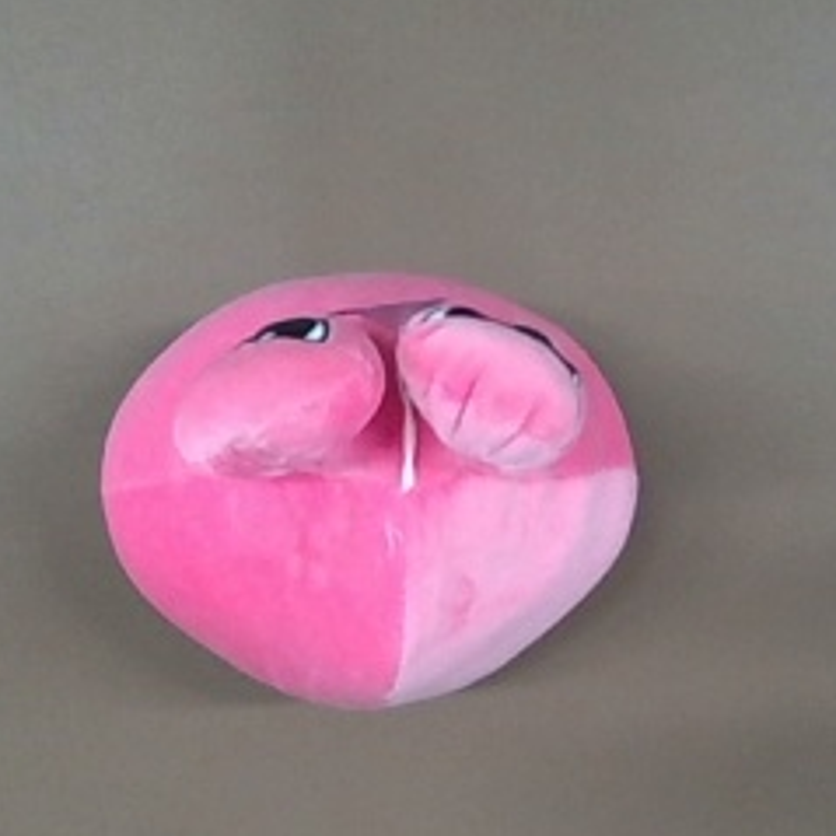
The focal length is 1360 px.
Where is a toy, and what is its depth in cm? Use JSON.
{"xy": [372, 480], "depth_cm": 39.6}
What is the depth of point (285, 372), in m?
0.352
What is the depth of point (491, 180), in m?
0.530
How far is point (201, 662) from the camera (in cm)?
56.0
